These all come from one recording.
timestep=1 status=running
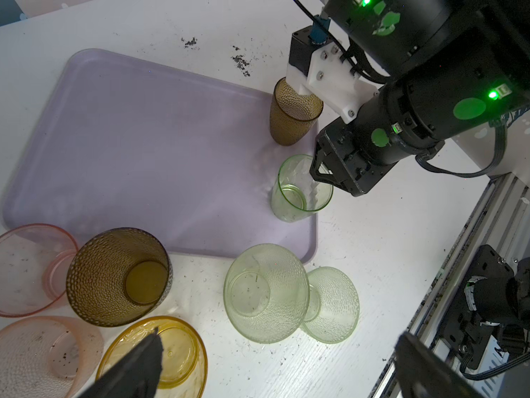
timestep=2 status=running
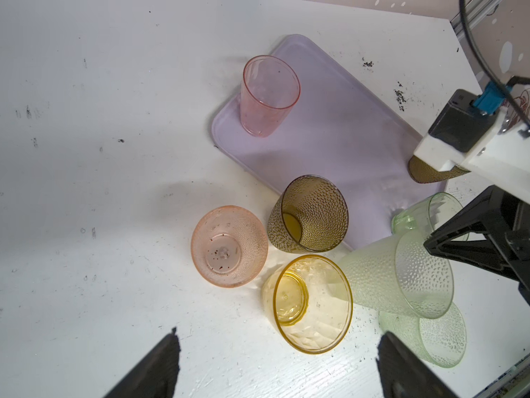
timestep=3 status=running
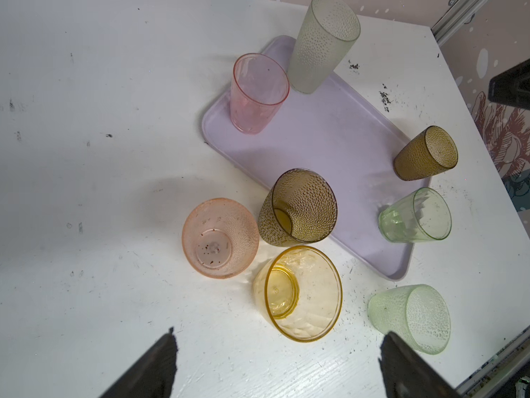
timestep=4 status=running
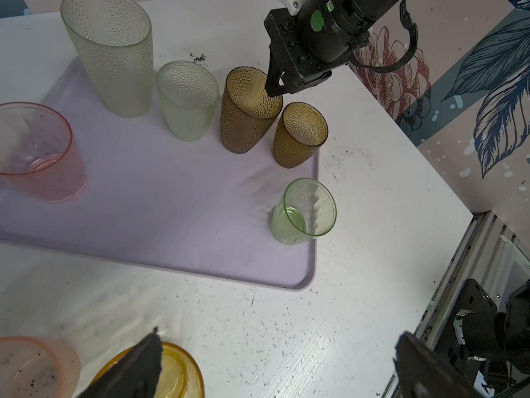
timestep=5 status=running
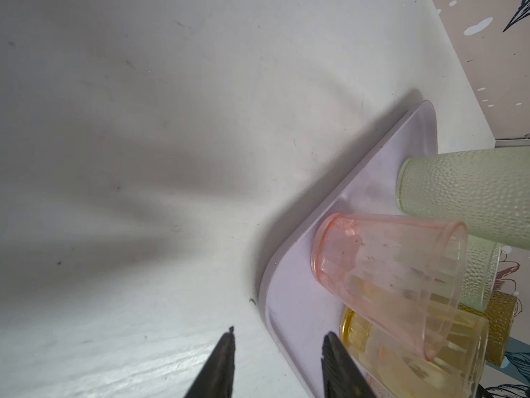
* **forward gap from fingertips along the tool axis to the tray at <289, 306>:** 59 mm.
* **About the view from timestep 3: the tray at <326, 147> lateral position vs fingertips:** Right by 87 mm.
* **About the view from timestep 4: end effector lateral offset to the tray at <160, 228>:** Left by 145 mm.
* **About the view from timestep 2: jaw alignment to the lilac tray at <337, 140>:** Right by 105 mm, then up by 1 mm.
